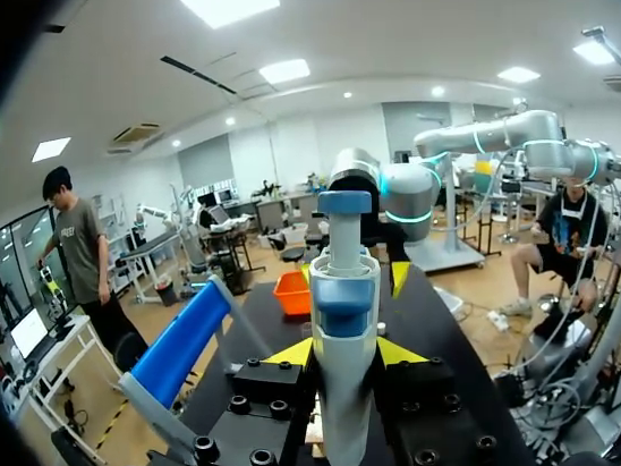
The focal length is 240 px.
(1) What's the range from the camera to pixel column 518, row 85?
Solution: 8.8 feet
(2) How far is pixel column 375, row 62 away from pixel column 212, row 388?
Solution: 12.4 feet
(3) What is the true 3D distance from pixel column 194, row 373 to pixel column 440, row 280?
Solution: 7.6 feet
(4) Quick one: depth of pixel column 247, row 108?
Solution: 12.5 feet
(5) Which is closer to the camera if you compare pixel column 212, row 388 and pixel column 194, row 373?
Solution: pixel column 212, row 388
(6) Looking at this photo, what's the depth of pixel column 375, row 62?
Solution: 8.9 feet
